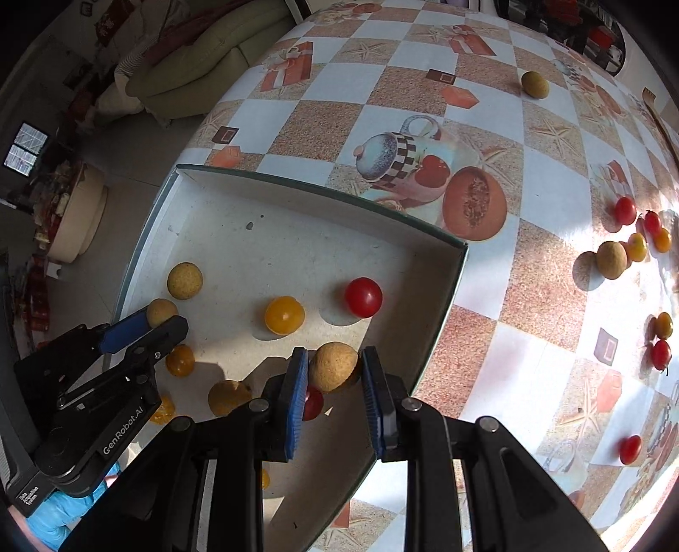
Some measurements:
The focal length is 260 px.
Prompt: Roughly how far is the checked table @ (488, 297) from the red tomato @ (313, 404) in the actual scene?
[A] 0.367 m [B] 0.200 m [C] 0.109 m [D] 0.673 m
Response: [C] 0.109 m

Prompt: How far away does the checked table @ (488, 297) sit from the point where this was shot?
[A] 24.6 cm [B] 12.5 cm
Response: [B] 12.5 cm

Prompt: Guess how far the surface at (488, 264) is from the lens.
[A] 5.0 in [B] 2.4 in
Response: [A] 5.0 in

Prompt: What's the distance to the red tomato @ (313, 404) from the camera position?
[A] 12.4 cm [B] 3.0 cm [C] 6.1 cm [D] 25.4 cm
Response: [A] 12.4 cm

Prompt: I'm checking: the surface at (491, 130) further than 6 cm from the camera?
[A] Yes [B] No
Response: [A] Yes

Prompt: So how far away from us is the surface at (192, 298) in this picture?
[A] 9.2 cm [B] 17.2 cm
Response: [B] 17.2 cm

